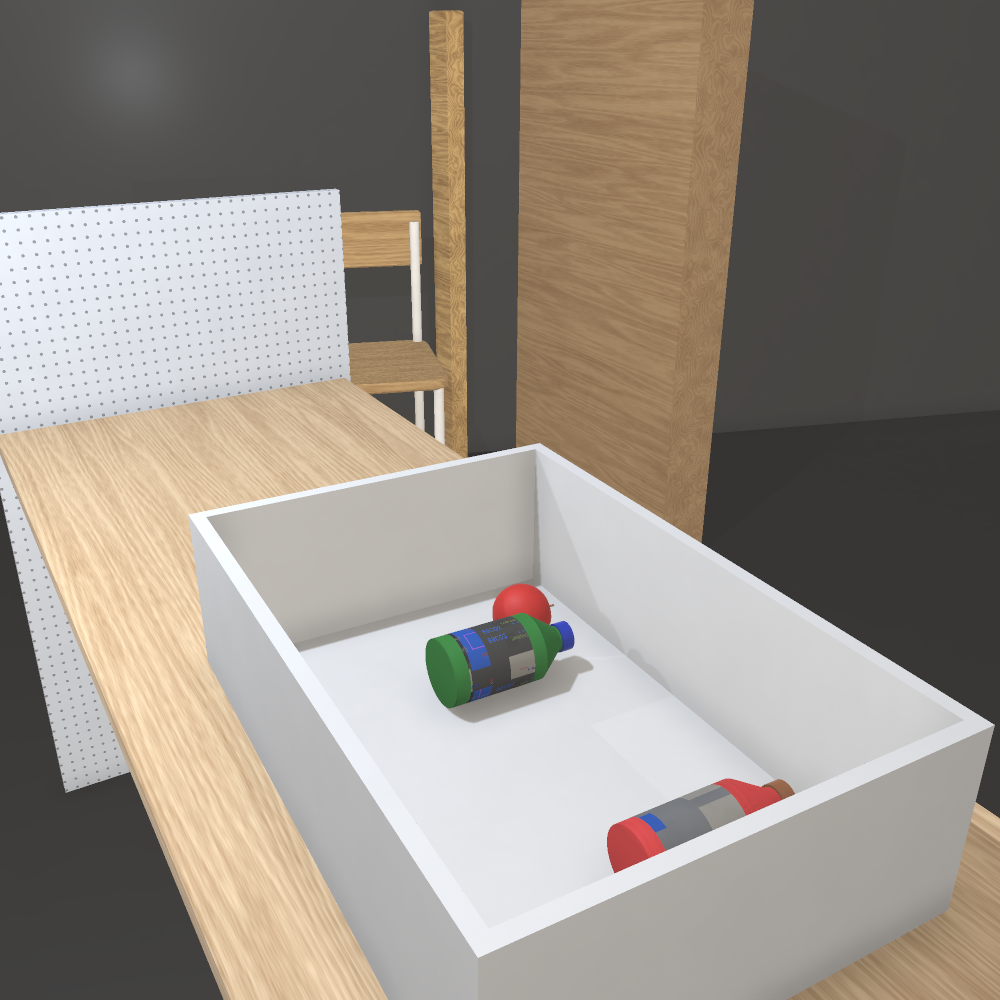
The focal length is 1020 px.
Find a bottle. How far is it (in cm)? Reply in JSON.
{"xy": [493, 657], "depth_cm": 97.3}
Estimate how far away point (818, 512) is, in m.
3.12
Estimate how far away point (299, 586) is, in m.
1.07
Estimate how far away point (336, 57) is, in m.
2.95
